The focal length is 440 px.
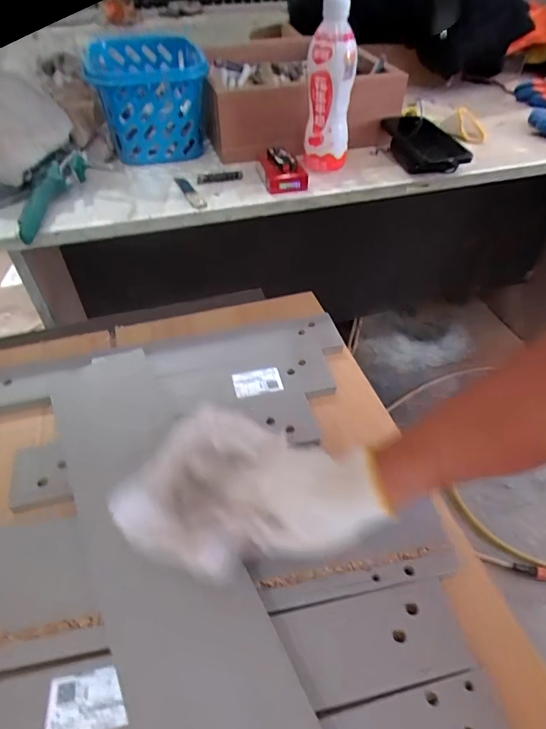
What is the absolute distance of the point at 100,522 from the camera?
1.402ft

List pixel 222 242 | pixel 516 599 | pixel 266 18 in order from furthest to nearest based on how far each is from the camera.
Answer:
1. pixel 266 18
2. pixel 516 599
3. pixel 222 242

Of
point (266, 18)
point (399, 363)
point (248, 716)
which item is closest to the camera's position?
point (248, 716)

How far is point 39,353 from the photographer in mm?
607

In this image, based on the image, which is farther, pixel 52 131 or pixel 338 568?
pixel 52 131

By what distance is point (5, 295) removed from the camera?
1.535 metres

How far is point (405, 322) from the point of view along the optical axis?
157.9 cm

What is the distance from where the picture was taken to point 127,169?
66.2 cm

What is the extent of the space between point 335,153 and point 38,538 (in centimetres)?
61.3

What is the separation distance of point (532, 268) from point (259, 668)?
142.9cm

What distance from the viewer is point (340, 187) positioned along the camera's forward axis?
24.89 inches

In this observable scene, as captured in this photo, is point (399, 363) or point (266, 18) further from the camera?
point (266, 18)

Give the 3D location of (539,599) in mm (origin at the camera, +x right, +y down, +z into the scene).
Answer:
(614, 541, 1018)

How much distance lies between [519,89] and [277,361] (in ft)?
2.789

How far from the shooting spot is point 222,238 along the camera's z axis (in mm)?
646

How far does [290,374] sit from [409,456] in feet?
0.718

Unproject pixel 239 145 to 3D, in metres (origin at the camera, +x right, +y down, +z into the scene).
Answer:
(-0.051, -0.333, 0.671)

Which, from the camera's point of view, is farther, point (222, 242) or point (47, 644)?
point (222, 242)

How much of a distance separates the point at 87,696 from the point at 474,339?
157.5 centimetres

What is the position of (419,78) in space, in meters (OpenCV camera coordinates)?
(0.302, -0.591, 0.911)

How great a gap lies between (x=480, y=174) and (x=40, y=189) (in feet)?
2.048

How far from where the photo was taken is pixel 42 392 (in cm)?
53.5

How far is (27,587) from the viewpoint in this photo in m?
0.394
